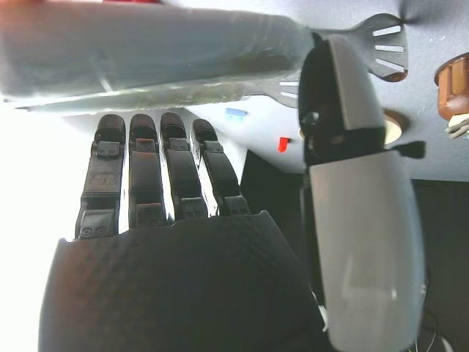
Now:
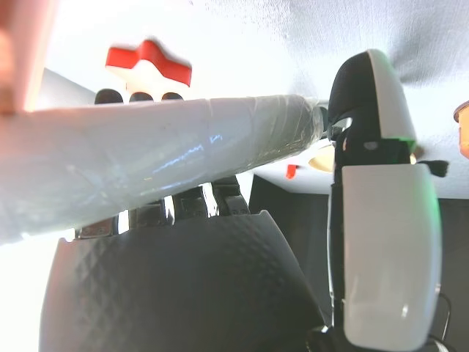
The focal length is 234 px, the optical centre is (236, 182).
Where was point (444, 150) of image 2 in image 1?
[428, 121]
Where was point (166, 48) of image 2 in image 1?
out of view
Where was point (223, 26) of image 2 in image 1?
out of view
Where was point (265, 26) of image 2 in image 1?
out of view
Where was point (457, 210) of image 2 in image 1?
[444, 191]
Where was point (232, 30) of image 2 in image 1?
out of view
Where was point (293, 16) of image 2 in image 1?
out of view
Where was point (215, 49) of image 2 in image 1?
out of view
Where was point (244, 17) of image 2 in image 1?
out of view
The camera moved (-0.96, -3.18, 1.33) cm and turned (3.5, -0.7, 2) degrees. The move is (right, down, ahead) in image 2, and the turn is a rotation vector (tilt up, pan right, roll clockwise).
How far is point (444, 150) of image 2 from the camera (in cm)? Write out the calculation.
Match in image 1: (428, 121)
Lens distortion: too large to triangulate
Depth by eye ≈ 29.2 cm
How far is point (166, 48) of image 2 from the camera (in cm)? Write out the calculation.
Match in image 1: out of view, so can't triangulate
Depth by eye ≈ 16.6 cm
